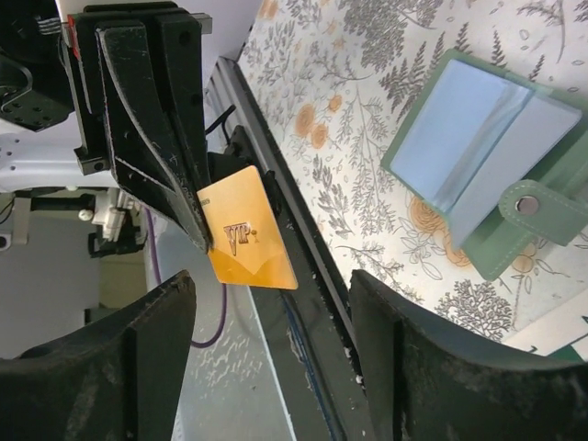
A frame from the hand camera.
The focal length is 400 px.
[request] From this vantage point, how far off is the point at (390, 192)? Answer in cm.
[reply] 34.8 cm
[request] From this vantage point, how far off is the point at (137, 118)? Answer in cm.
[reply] 19.8 cm
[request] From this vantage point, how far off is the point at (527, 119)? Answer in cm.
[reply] 23.7 cm
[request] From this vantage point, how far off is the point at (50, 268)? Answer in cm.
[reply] 214.8 cm
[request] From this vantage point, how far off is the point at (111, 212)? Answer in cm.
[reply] 140.4 cm
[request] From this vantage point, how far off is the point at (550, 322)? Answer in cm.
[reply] 23.2 cm
